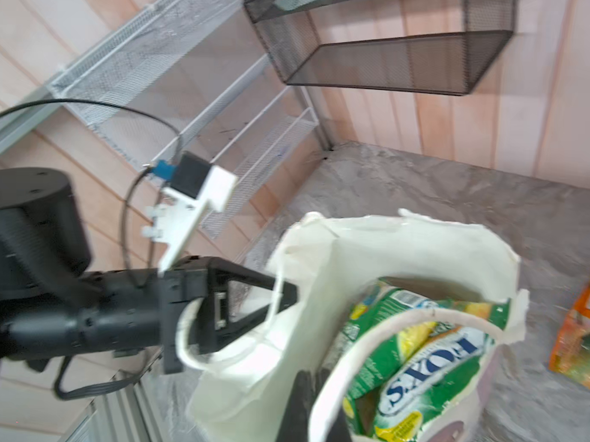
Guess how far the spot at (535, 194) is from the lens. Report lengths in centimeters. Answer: The spot at (535, 194) sits about 44.8 centimeters away.
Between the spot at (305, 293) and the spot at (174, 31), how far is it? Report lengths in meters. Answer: It comes to 0.462 meters.
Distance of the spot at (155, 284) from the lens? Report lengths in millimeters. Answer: Maybe 213 millimeters.
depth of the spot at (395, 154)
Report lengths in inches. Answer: Around 26.2 inches.
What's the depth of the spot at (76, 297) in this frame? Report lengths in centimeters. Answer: I'd estimate 19.2 centimeters.
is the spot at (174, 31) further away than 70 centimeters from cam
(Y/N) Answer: N
